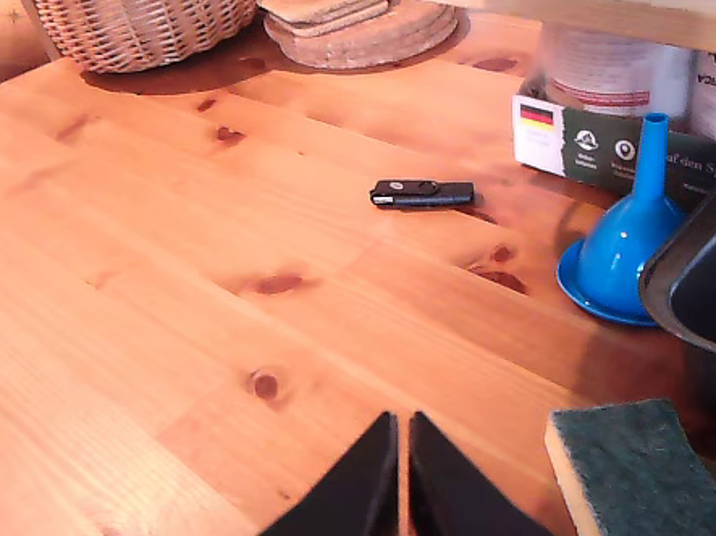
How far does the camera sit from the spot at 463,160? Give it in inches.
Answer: 21.5 inches
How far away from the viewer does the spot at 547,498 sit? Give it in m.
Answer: 0.310 metres
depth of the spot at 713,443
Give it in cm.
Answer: 31.6 centimetres
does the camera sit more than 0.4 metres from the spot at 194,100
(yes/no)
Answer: yes
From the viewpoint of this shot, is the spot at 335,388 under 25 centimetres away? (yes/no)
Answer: no
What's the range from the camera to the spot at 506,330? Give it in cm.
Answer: 39.5 centimetres
